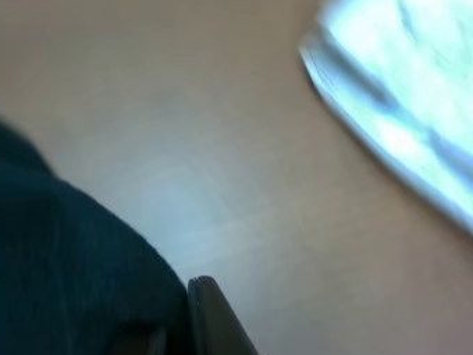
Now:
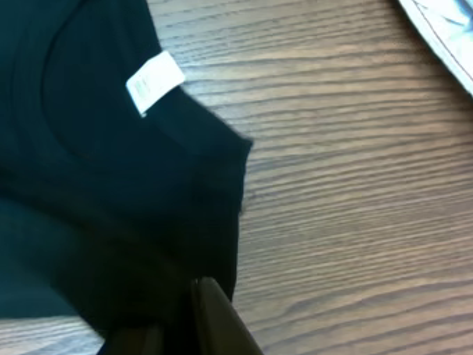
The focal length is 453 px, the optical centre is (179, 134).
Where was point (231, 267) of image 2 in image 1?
out of view
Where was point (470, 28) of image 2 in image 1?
[439, 160]
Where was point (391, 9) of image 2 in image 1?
[364, 150]
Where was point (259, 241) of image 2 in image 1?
out of view
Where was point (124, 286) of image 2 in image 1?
out of view
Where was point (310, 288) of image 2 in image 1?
out of view
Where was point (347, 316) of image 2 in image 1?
out of view
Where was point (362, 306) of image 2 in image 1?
out of view
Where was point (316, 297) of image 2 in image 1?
out of view
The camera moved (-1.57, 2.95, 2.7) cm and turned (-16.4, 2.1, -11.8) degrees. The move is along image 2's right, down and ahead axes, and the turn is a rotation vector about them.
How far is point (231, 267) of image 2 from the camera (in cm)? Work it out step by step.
Same point in image 1: out of view, so can't triangulate
Estimated depth ≈ 29.2 cm
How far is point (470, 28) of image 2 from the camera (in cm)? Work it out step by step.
Same point in image 1: (439, 160)
Lens distortion: small
Without the rotation = (439, 160) rotated by (16.4, -2.1, 11.8) degrees = (422, 81)
Shift in y = 81 − 28 = 53 px
Pixels from centre = 81 − 134 = -53 px
Depth = (focal length × move down − pixels from centre × move ahead) / shift = (453 × 2.95 − (-53) × 2.7) / 53 = (1336.35 − (-143.1)) / 53 = 1479.45 / 53 = 27.9 cm
